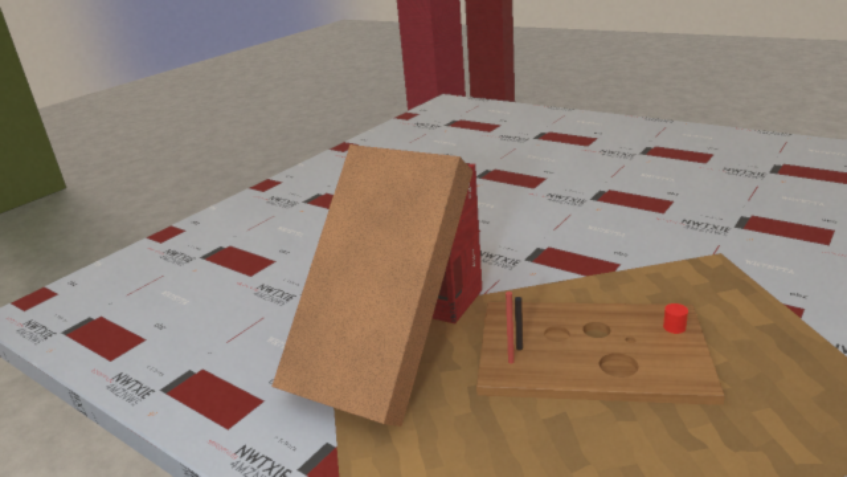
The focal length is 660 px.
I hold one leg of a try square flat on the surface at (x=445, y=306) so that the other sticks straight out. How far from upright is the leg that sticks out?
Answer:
roughly 90 degrees
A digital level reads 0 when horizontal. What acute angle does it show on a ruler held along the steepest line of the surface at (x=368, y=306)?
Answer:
roughly 45 degrees
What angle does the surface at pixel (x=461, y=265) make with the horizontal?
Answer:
roughly 90 degrees
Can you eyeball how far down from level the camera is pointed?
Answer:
roughly 28 degrees
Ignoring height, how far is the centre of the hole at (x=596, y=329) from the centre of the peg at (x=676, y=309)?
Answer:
roughly 6 cm
